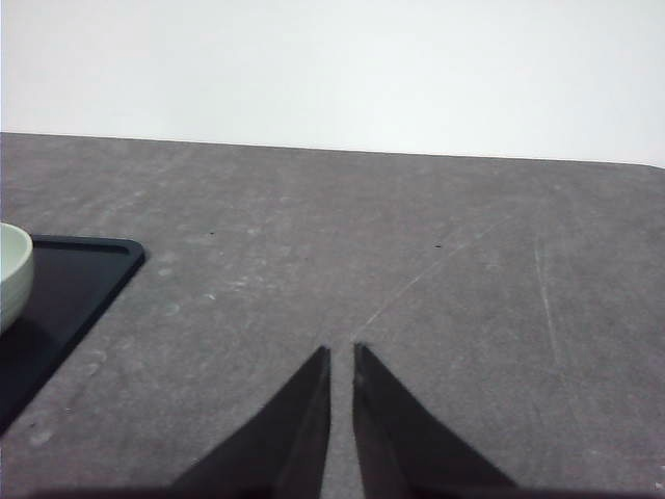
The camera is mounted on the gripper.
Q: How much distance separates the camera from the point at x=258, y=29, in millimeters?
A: 657
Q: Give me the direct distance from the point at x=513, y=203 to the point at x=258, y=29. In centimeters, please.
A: 41.9
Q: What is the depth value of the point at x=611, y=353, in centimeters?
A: 33.6
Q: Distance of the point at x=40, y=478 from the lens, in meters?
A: 0.237
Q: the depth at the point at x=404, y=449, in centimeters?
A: 7.6
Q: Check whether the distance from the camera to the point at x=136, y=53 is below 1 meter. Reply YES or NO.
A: YES
